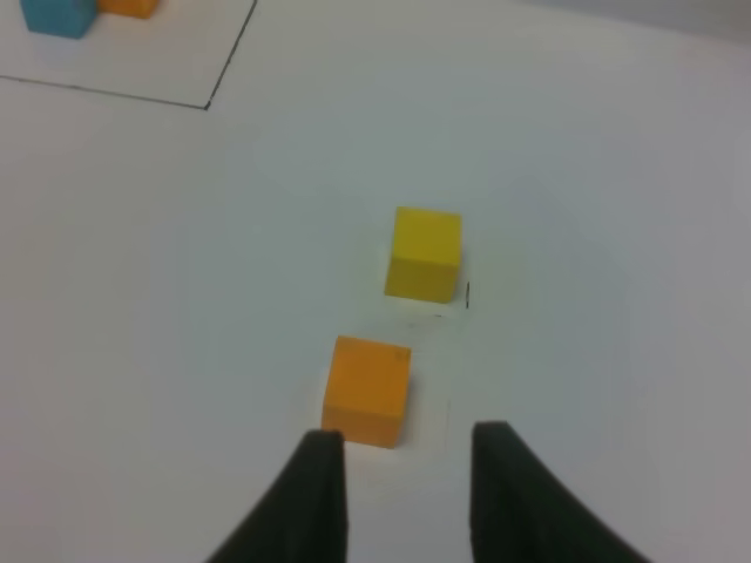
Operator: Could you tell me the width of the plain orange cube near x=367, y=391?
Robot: 4.0 cm.
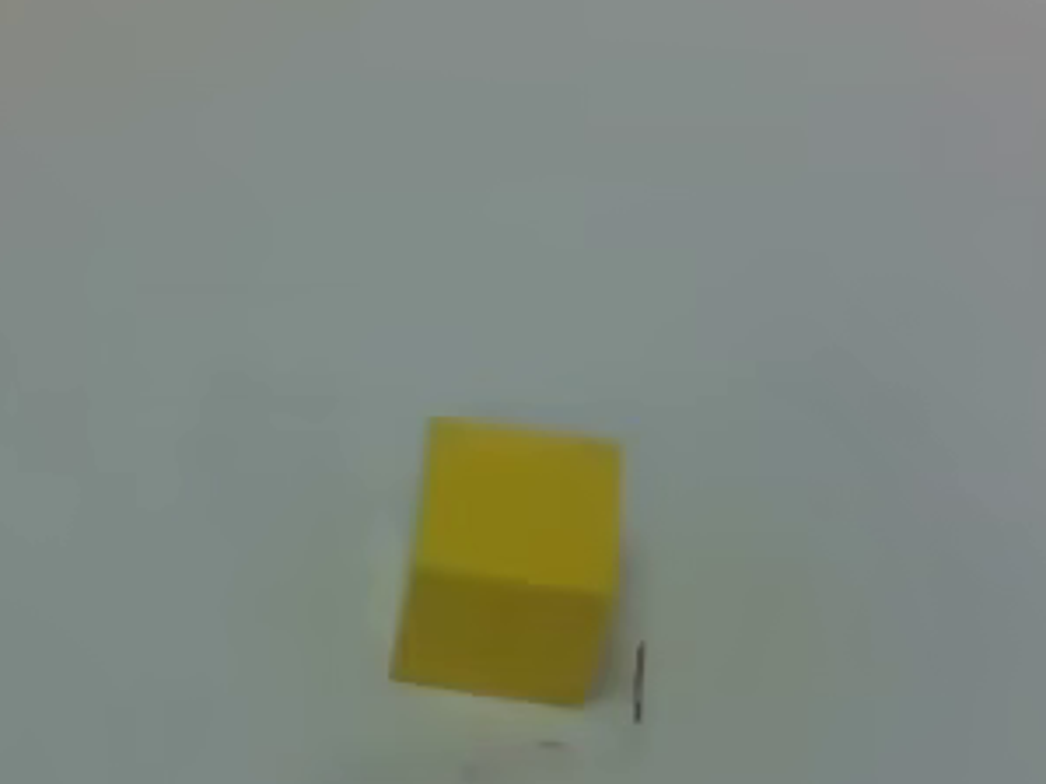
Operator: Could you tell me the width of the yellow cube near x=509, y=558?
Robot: 4.1 cm.
